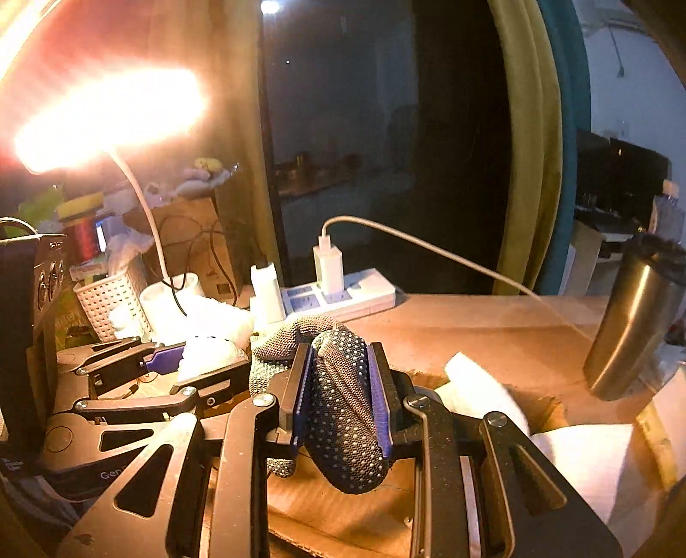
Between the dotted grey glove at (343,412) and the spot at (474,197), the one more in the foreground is the dotted grey glove at (343,412).
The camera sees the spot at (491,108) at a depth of 53 centimeters.
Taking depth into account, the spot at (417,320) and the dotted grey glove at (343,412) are 25 centimeters apart.
